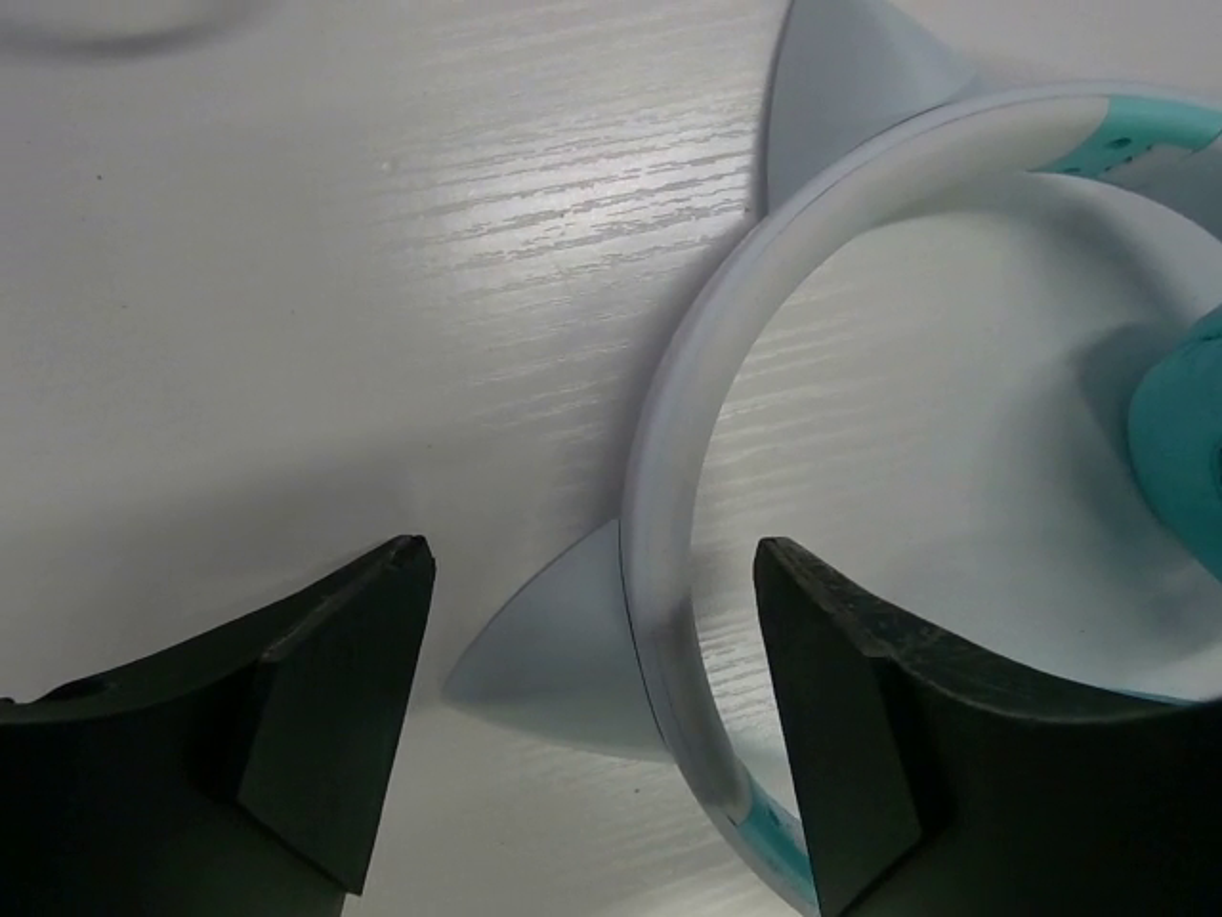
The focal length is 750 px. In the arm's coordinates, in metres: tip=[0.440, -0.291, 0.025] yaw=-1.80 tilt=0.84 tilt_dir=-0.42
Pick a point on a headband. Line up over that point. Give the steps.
Headband: at (659, 478)
Going straight down, the gripper lands at: (580, 543)
Gap right in the picture ≈ 0.012 m
Gap up in the picture ≈ 0.015 m
Picture right, in the arm's axes = (cos(yaw), sin(yaw)) = (cos(-1.80), sin(-1.80)) = (-0.227, -0.974)
Picture up, in the arm's axes = (-sin(yaw), cos(yaw)) = (0.974, -0.227)
Move = gap right × picture right + gap up × picture up = 0.012 × (-0.227, -0.974) + 0.015 × (0.974, -0.227) = (0.012, -0.015) m
Target = tip + move = (0.440, -0.291) + (0.012, -0.015) = (0.452, -0.306) m
Distance to move = √(0.012² + (-0.015)²) = 0.019 m
Already lined up (within 0.02 m)? 0.019 < 0.02, so yes
